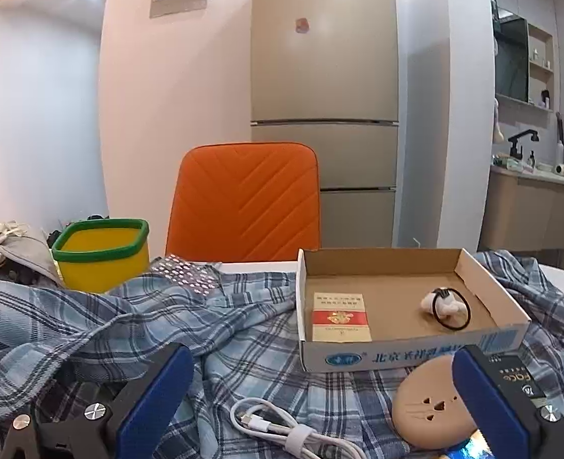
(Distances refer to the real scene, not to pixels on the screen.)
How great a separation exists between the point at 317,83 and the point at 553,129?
5.792 feet

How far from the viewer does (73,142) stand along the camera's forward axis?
256.9 cm

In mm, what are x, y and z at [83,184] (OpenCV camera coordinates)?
(-2110, -510, 2768)

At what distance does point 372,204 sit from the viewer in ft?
3.607

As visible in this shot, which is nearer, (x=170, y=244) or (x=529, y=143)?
(x=170, y=244)

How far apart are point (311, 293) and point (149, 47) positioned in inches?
63.70

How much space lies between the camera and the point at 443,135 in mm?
1127

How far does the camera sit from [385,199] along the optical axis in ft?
3.585

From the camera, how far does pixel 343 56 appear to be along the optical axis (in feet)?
3.050

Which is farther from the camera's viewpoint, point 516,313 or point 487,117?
point 487,117

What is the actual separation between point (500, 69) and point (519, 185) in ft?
2.582

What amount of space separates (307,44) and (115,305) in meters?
0.981

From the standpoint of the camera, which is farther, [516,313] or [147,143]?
[147,143]

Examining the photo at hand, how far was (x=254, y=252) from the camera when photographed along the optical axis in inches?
27.02

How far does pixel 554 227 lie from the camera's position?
46.77 inches

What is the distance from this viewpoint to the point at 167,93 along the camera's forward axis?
1424mm

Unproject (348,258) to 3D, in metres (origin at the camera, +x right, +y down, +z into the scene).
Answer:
(0.090, 0.039, 0.410)
